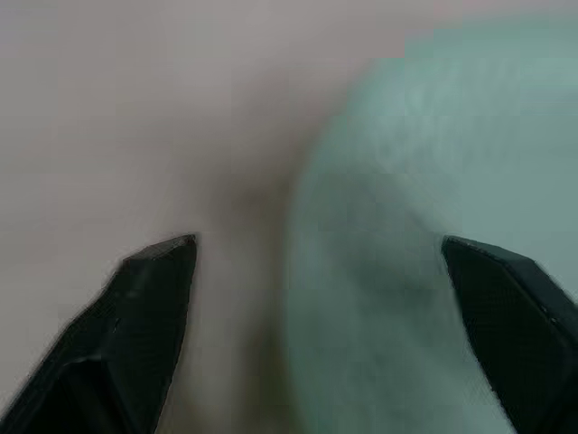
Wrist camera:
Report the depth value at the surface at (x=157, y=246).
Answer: 88 millimetres.
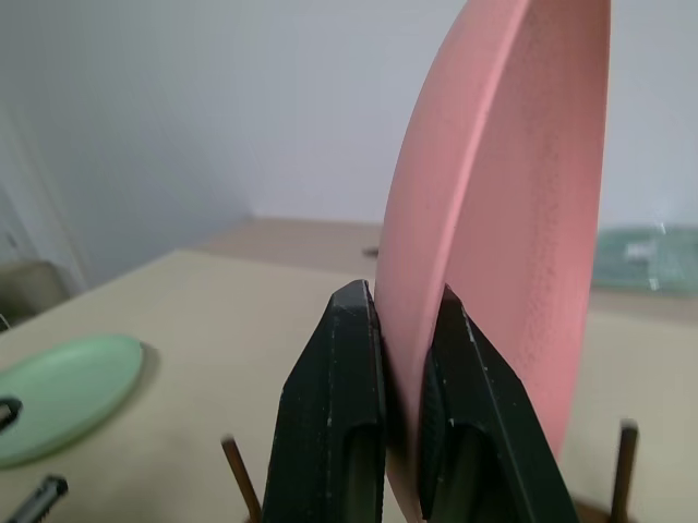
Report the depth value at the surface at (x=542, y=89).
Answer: 150 millimetres.
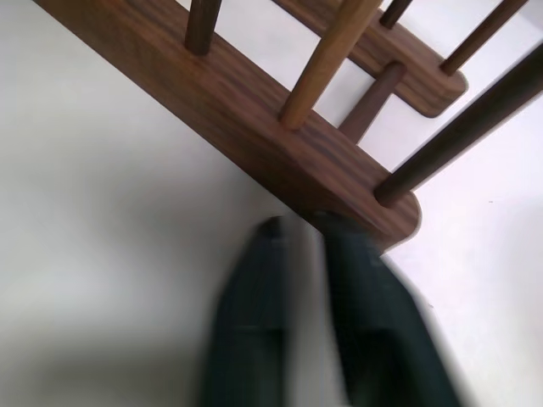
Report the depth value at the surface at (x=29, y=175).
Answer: 95 millimetres.
